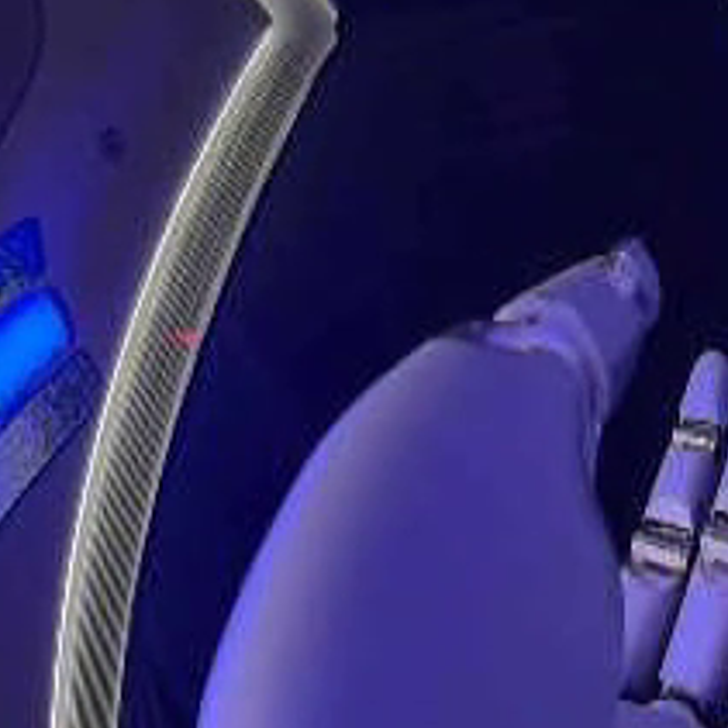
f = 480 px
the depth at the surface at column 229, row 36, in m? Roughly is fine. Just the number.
1.38
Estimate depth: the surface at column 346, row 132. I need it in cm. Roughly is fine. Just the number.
119
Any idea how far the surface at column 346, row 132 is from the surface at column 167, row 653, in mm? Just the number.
1144
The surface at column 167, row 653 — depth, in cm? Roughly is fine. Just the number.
113
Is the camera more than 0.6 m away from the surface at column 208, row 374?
yes
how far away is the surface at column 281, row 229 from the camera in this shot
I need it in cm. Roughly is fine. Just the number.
124
